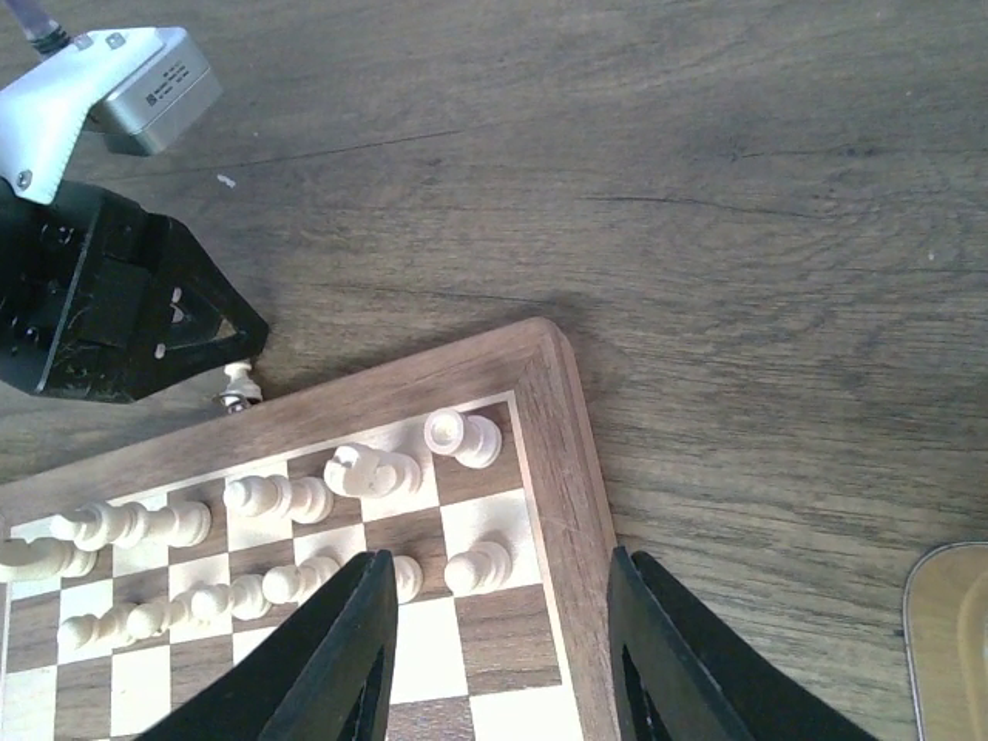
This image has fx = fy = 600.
* **tip-to-board located at 510,663 offset:** 0.4 cm to the right, 8.9 cm down, 5.8 cm forward
* **the pale pawn located at 362,471 lateral side vs the fingertips:** Left
* **finger-to-small cream pawn located at 468,439 gap:** 9.7 cm
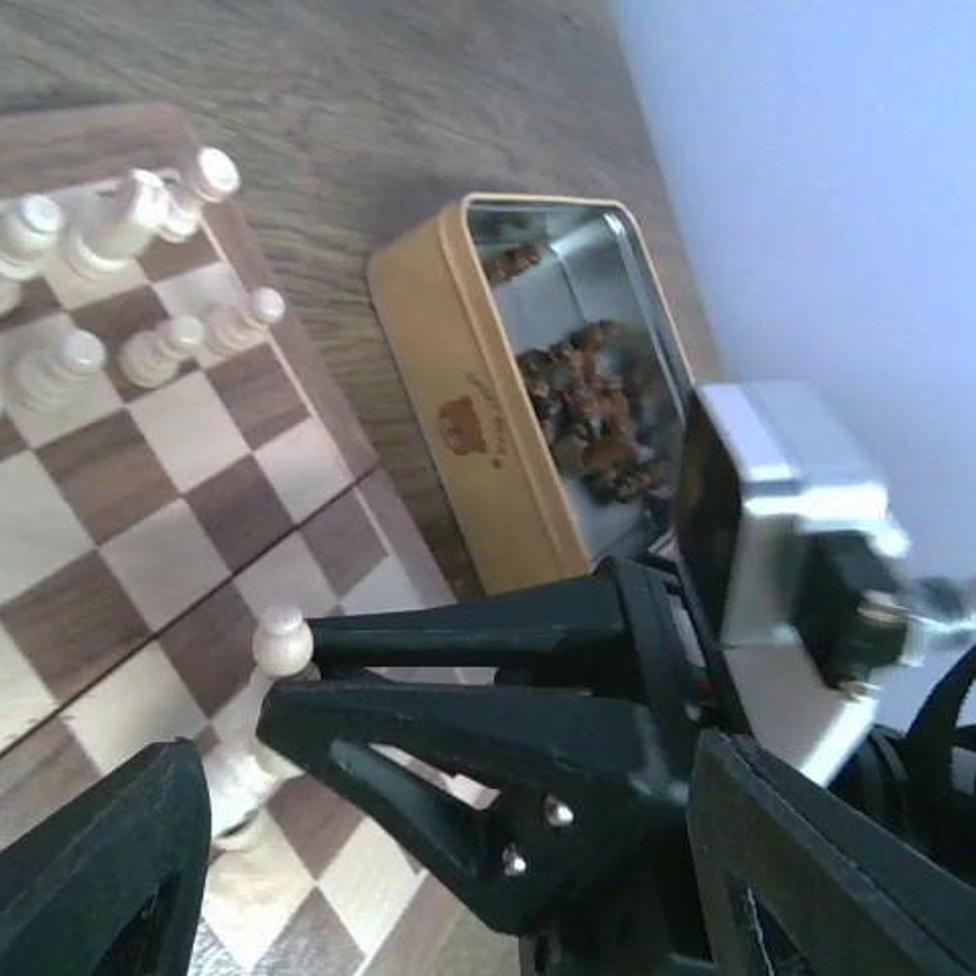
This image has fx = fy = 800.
* **tip-to-small cream pawn located at 208,177 offset:** 7.0 cm to the left, 5.8 cm up, 17.6 cm forward
* **the board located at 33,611 lateral side vs the fingertips:** Left
* **finger-to-pale pawn located at 149,356 gap:** 17.0 cm
